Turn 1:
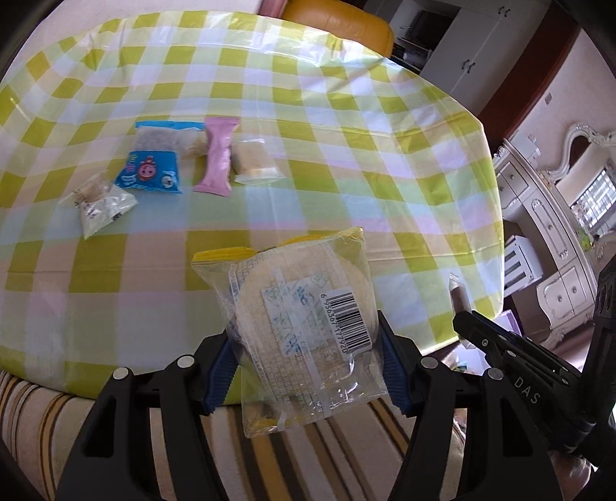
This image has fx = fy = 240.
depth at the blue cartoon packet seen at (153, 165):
17 centimetres.
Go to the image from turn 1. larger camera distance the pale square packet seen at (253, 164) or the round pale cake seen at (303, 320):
The pale square packet.
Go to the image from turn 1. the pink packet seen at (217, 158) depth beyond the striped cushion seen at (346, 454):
10 centimetres.
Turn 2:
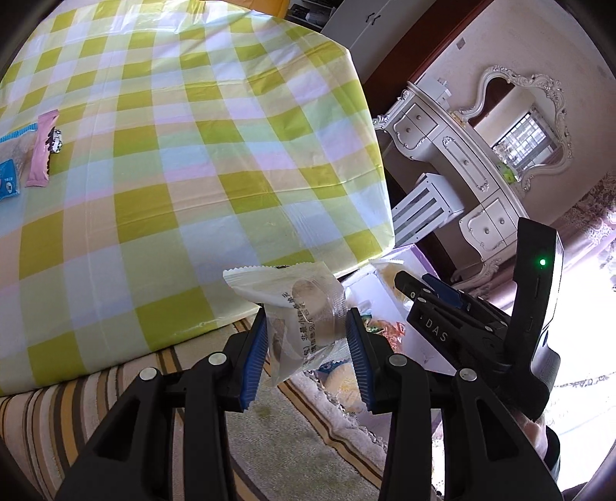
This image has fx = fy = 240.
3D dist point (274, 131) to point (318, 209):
15 centimetres.
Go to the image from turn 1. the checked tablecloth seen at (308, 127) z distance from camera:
34 centimetres.
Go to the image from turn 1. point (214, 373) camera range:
7 centimetres.
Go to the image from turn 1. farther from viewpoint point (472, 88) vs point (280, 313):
Point (472, 88).
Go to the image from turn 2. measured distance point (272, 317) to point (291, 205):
17 centimetres.
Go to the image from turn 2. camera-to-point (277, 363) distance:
12 centimetres.
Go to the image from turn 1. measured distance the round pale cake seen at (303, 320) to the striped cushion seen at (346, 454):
10 centimetres.
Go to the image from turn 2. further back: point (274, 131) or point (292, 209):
Point (274, 131).
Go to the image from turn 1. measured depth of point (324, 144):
33 centimetres.
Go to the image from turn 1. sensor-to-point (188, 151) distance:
21 centimetres.
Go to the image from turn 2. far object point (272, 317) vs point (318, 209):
Point (318, 209).
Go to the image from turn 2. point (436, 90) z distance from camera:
109 centimetres.
